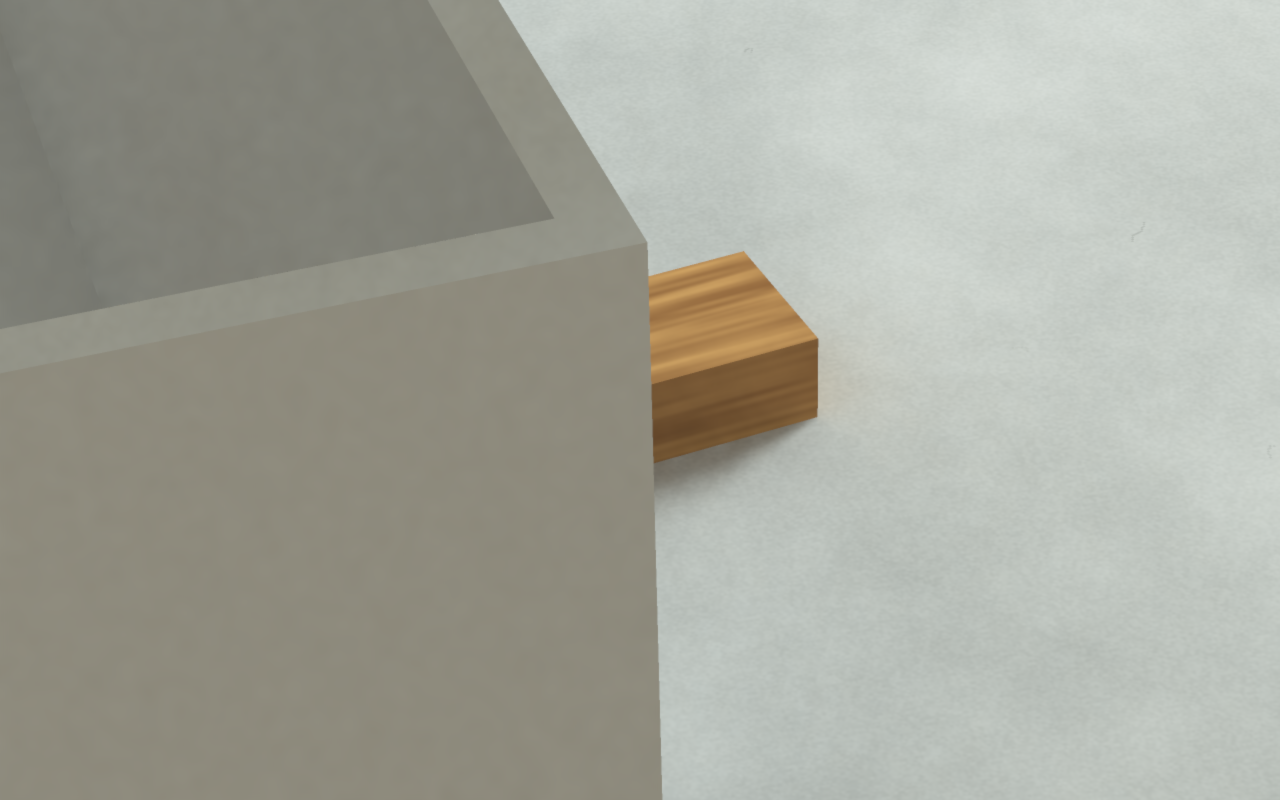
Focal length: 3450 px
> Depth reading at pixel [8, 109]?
0.561 meters
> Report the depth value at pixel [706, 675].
0.447 meters
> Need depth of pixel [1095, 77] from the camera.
0.567 meters
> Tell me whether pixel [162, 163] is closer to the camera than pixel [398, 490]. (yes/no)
no
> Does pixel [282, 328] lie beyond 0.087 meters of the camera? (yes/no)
yes
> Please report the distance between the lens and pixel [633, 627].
0.239 meters
